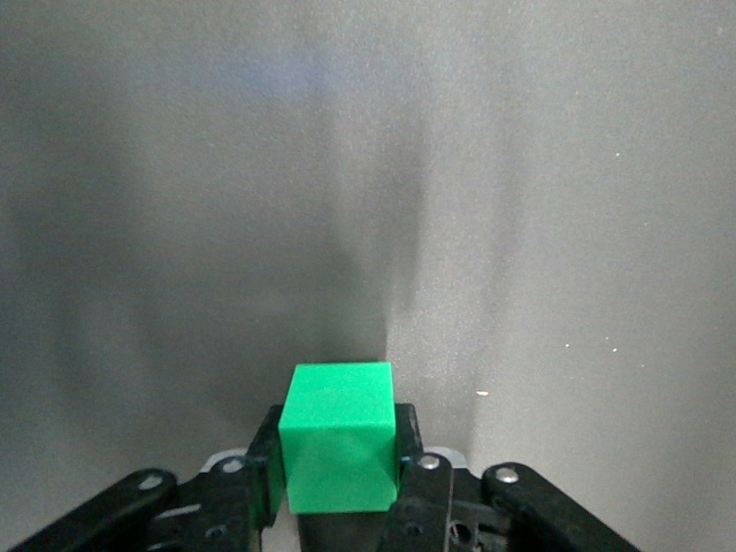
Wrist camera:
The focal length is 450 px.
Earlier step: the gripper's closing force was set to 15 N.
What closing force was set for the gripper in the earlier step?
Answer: 15 N
Under 9 centimetres from the camera, the spot at (625, 304)? (Y/N)
Answer: N
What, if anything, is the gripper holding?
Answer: The gripper is holding a green cube between its black fingers.
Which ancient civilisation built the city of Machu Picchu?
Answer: The Inca civilisation built Machu Picchu in the 15th century.
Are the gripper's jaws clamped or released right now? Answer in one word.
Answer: Clamped
Camera distance of the spot at (277, 137)? No need to be exact. Say it as you would aloud.
Answer: fifteen centimetres
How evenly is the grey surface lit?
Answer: It is lit unevenly, with soft dark shadows on the left and a brighter area on the right.
Compare the depth of the spot at (600, 292) and the green cube seen at (338, 437); which is closer to the camera?
Answer: the green cube seen at (338, 437)
